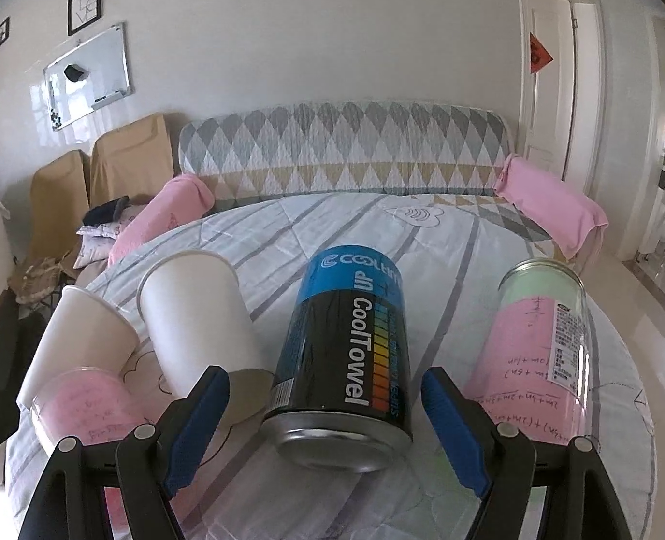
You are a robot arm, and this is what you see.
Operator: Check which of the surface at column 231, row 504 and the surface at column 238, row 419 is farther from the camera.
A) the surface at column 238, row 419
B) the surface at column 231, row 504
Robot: A
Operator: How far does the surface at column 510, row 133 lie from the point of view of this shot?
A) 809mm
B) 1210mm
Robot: B
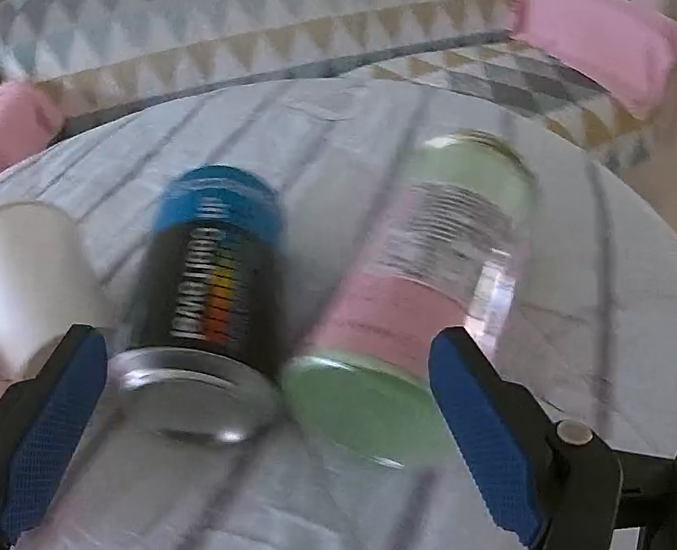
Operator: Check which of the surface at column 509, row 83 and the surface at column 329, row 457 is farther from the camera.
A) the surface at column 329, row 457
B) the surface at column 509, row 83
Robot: B
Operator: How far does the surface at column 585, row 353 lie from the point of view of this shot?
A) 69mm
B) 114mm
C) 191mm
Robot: C
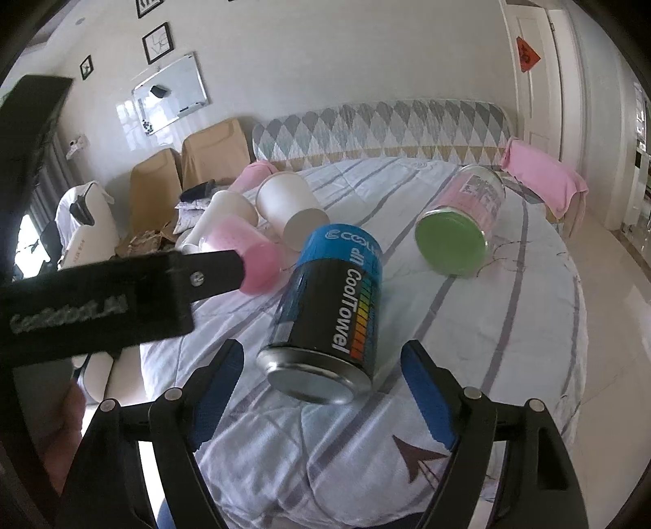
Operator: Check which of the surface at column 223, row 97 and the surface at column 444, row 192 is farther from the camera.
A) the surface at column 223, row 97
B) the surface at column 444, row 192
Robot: A
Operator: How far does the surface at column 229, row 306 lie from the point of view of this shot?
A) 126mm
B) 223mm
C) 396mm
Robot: B
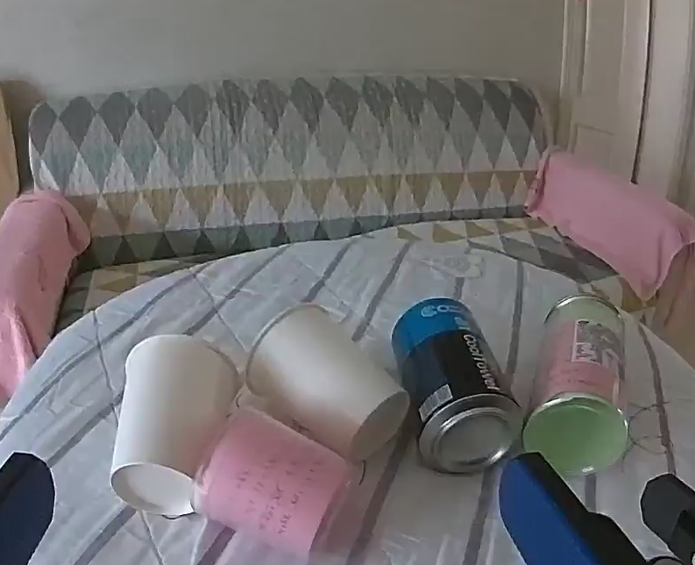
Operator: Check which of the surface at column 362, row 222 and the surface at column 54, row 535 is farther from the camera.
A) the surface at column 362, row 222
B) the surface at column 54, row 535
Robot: A
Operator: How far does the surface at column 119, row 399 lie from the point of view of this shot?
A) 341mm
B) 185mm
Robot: A
